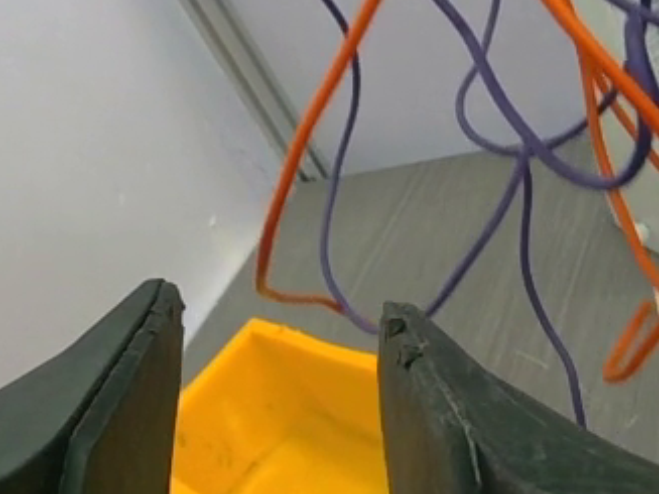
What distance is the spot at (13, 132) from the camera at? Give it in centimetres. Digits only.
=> 64.8
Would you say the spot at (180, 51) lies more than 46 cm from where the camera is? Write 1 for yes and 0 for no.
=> 1
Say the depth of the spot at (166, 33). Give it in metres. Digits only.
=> 0.781
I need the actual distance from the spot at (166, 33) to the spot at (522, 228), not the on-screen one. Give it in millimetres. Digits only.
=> 380
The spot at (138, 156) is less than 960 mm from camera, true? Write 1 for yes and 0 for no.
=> 1
